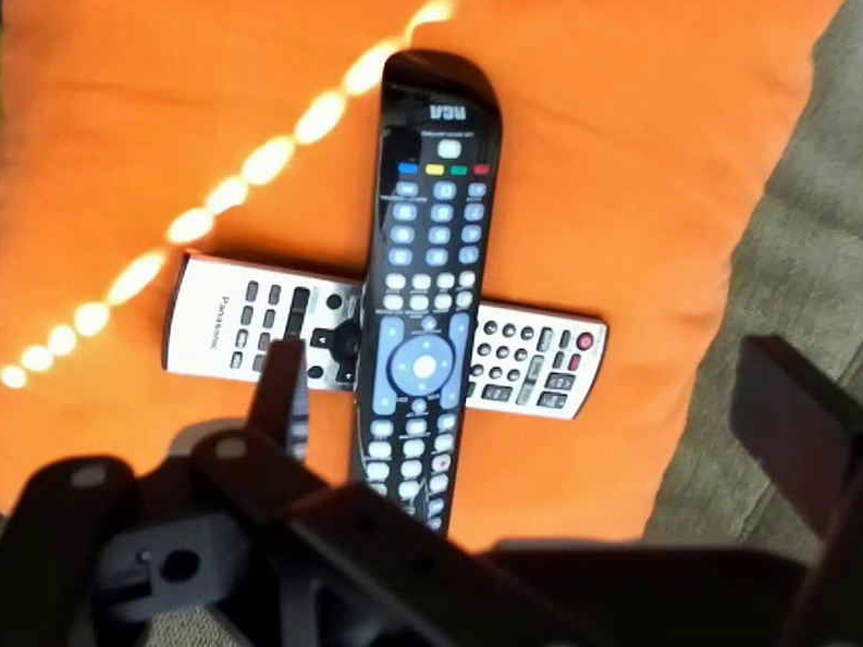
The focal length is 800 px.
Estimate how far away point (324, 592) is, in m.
0.091
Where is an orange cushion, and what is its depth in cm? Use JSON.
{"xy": [162, 83], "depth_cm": 29.8}
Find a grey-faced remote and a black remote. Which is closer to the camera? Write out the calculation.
Grey-faced remote: at (251, 311), depth ≈ 31.1 cm
Black remote: at (433, 223), depth ≈ 27.5 cm
Compare the depths: 27.5 < 31.1
Answer: black remote
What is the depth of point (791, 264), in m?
0.553
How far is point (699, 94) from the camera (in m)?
0.323
